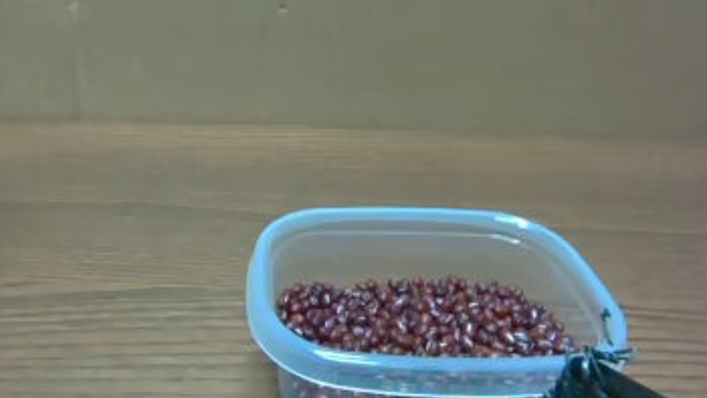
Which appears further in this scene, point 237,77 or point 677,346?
point 237,77

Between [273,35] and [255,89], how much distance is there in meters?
0.056

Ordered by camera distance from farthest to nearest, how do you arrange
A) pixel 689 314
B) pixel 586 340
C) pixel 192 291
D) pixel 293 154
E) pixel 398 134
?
pixel 398 134 → pixel 293 154 → pixel 689 314 → pixel 192 291 → pixel 586 340

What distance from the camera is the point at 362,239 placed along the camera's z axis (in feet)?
1.175

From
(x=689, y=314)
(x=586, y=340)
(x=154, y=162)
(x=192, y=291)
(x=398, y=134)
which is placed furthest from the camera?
(x=398, y=134)

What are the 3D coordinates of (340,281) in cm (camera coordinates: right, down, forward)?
(-0.9, 4.4, 36.4)

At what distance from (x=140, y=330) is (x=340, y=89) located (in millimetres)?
327

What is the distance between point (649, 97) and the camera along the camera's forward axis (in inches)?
25.83

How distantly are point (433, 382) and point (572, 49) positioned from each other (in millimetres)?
445

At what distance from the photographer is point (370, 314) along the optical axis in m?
0.340

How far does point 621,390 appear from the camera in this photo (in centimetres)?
9.1

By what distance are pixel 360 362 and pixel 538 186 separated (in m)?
0.342

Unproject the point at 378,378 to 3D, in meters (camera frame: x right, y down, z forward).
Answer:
(0.008, 0.068, 0.262)

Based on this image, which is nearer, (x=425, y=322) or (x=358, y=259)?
(x=425, y=322)

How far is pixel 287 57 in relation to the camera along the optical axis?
1.954 ft

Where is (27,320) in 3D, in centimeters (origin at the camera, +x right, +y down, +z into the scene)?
(-18.8, 7.1, 35.8)

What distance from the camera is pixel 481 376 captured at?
0.873 feet

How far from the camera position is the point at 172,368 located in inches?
13.53

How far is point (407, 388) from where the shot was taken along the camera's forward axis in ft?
0.864

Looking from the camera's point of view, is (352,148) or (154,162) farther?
(352,148)

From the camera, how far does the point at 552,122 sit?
2.158 ft

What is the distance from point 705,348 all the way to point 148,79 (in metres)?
0.466

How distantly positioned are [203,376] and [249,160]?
25.0cm
